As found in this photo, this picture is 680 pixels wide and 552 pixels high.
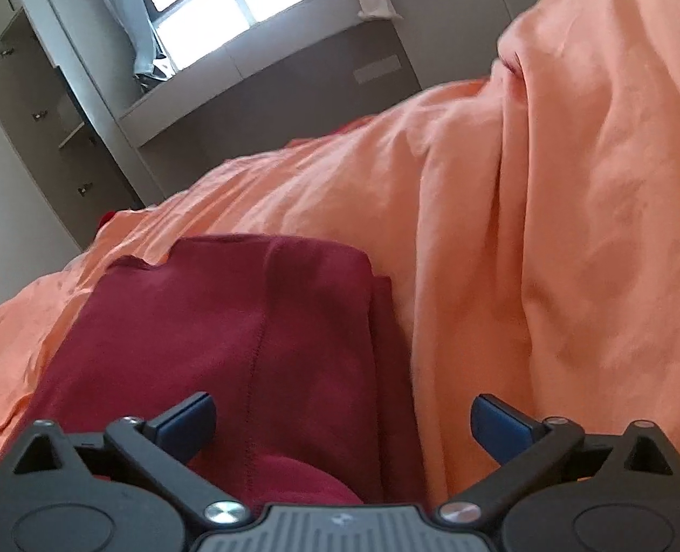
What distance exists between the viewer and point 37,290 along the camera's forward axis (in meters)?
0.87

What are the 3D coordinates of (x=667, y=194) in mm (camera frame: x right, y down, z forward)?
(147, -40, 133)

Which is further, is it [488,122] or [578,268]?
[488,122]

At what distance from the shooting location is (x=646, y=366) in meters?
0.11

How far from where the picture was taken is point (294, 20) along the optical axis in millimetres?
1407

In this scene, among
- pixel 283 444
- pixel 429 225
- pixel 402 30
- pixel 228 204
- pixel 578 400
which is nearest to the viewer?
pixel 578 400

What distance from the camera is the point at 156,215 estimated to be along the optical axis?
71.7cm

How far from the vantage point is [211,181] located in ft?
2.22

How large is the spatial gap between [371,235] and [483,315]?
92mm

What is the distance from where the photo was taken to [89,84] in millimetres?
1542

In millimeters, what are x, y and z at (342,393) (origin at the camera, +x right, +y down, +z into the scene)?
(1, 51, 167)

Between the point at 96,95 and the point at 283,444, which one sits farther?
the point at 96,95

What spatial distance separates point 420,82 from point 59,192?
1975mm

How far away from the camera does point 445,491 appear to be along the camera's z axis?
14.0 centimetres

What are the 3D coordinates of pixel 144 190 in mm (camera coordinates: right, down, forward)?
(-964, -435, 1782)

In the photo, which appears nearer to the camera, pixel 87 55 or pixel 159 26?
pixel 87 55

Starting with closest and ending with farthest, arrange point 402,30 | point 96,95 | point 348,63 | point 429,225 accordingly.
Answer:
point 429,225 < point 402,30 < point 96,95 < point 348,63

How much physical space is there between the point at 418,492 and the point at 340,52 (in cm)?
217.8

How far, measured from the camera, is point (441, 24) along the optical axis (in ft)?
4.36

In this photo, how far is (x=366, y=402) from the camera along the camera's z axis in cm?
16.3

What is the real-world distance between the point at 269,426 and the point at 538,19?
590mm

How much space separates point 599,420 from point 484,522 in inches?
3.91

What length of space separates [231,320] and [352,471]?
113 mm
